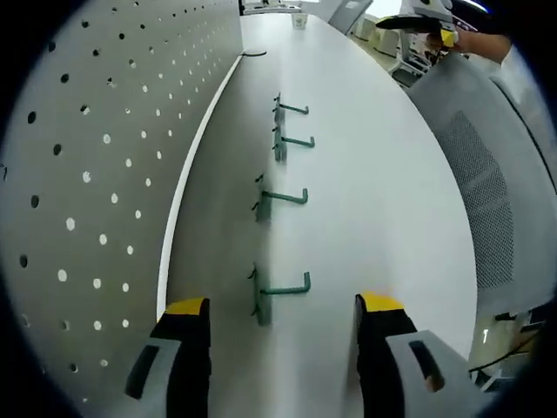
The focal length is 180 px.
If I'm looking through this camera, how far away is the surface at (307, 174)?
17.0 centimeters
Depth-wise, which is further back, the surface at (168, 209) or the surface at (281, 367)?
the surface at (168, 209)
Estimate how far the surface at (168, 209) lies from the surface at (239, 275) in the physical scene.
8.5 centimeters
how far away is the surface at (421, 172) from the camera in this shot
17.6 centimeters
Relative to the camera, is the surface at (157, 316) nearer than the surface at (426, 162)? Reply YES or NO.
YES
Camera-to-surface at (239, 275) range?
13.5 centimeters
